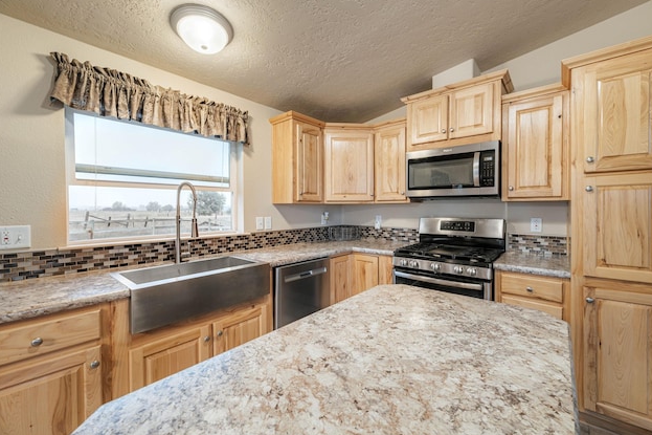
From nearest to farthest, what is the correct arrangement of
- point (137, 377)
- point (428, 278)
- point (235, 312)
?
point (137, 377)
point (235, 312)
point (428, 278)

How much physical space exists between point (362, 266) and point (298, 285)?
2.40 feet

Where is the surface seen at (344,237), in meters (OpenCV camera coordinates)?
(0.23, 0.24, 3.45)

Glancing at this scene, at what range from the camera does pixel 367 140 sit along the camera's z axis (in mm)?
2919

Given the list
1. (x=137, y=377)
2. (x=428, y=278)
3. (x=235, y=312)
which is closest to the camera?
(x=137, y=377)

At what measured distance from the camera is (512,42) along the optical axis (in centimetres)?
222

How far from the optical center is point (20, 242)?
1.55 m

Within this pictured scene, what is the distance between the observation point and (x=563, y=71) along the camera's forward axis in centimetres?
181

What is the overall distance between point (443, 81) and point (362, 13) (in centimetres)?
115

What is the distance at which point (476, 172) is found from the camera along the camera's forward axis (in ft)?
7.19

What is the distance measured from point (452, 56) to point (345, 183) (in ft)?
4.73

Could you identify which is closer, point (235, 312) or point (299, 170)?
point (235, 312)

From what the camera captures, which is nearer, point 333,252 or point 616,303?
point 616,303

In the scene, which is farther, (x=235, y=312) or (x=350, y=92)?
(x=350, y=92)

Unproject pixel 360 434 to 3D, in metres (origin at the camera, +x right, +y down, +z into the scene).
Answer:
(0.06, 0.36, 0.46)

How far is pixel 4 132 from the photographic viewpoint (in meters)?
1.51

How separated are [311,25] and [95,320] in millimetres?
2026

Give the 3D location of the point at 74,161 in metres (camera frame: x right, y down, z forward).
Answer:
(-1.59, -0.35, 1.78)

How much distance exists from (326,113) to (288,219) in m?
1.28

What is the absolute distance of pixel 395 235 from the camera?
10.4ft

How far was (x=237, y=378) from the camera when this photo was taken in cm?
62

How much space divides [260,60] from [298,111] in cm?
99

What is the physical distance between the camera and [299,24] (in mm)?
1771
